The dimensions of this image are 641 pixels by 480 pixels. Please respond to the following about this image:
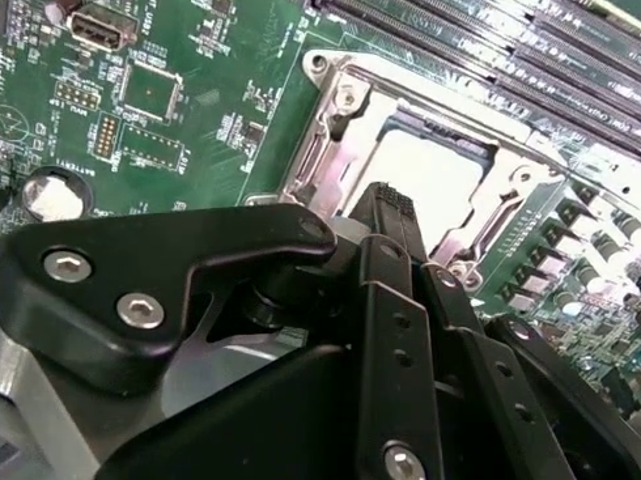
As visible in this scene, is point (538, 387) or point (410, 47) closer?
point (538, 387)

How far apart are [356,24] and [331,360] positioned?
0.109 m

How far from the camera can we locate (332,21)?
15.6 centimetres

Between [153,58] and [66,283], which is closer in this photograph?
[66,283]

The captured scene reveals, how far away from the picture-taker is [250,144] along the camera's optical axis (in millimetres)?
178

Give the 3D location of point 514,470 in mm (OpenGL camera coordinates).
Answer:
(27, -32, -70)

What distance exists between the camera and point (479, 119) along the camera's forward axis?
6.78 inches

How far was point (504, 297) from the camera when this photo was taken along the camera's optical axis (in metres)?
0.216

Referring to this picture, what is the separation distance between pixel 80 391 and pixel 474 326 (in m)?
0.078

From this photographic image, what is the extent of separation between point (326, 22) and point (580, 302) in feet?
0.525

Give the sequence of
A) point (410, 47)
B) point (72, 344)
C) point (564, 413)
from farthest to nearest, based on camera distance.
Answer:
point (410, 47) → point (564, 413) → point (72, 344)

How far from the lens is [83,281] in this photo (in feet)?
0.240

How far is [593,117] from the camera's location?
0.174m

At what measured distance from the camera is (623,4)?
0.154m

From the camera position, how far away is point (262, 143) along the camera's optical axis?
0.178 meters

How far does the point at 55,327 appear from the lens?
0.069 m

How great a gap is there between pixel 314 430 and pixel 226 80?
12.5 cm

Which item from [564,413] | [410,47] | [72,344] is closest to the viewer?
[72,344]

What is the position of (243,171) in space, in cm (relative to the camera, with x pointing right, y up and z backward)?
(-2.7, 2.4, -18.4)

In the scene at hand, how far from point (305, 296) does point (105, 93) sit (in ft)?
0.341

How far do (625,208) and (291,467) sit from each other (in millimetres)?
185

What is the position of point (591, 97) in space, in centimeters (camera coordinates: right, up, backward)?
(9.0, 4.7, -16.9)

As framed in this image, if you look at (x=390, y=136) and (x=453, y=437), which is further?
(x=390, y=136)
